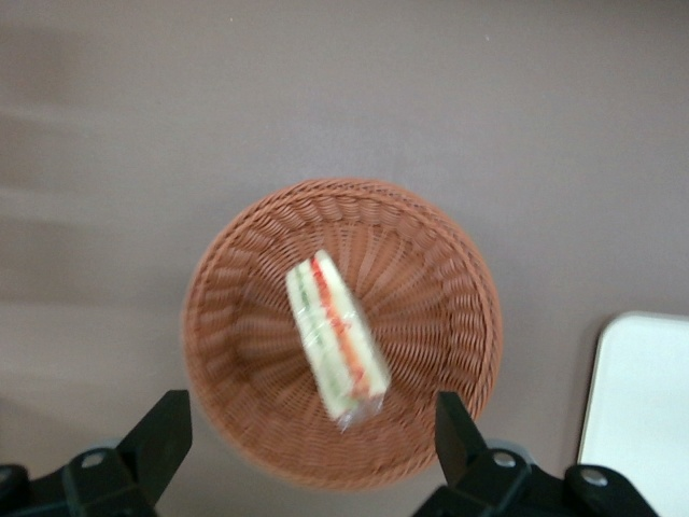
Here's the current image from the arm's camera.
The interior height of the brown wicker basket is 4 cm.
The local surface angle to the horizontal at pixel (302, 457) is 51°.
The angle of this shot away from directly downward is 4°.
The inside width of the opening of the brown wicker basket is 27 cm.
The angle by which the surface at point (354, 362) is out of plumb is 67°.
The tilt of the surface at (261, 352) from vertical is 89°.
